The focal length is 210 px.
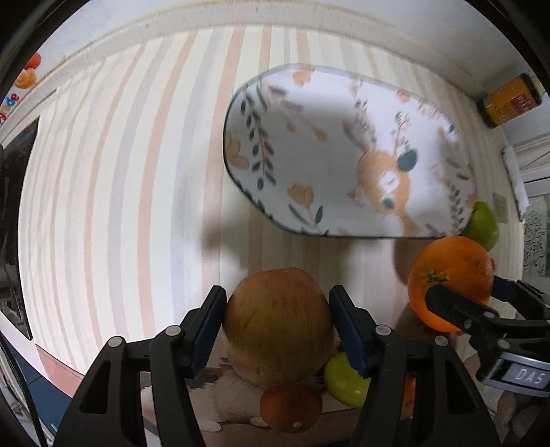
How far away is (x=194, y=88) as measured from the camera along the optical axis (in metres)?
0.167

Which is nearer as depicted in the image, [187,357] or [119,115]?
[187,357]

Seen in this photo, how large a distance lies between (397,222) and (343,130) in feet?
0.315

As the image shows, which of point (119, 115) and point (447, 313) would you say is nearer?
point (447, 313)

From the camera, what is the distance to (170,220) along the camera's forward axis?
0.530 ft

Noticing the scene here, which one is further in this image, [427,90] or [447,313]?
[427,90]

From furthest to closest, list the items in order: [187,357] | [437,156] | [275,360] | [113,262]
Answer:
[437,156], [113,262], [275,360], [187,357]

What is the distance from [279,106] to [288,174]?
0.065 m

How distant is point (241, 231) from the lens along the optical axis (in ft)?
0.547

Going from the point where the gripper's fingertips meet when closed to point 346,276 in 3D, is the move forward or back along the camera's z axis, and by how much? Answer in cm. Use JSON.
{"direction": "forward", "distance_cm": 4.2}

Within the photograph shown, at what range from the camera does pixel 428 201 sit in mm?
175

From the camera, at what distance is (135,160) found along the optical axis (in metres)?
0.160

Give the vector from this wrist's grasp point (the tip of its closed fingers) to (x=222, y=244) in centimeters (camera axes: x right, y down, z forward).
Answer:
(-4.3, -2.6, 3.4)

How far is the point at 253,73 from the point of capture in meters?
0.173

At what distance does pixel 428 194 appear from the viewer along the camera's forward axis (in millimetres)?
175

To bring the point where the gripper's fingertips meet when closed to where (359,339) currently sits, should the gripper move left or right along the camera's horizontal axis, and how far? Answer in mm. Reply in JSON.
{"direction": "right", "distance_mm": 32}

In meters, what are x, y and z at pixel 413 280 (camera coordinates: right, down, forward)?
(0.098, 0.033, 0.126)

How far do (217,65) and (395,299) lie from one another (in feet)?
1.007

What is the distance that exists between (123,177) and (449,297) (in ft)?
0.895

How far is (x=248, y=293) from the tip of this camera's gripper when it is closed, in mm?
36

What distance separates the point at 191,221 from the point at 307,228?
93 mm

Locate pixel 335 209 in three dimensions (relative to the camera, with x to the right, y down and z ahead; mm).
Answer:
(47, -19, 162)

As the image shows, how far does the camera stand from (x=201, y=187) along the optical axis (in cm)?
16.5

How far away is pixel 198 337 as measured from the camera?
0.071 m

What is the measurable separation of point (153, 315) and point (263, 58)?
28.6cm

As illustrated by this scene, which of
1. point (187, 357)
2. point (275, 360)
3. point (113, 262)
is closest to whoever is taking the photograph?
point (187, 357)

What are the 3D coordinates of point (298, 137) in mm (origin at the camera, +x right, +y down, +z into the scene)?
(18, -82, 165)
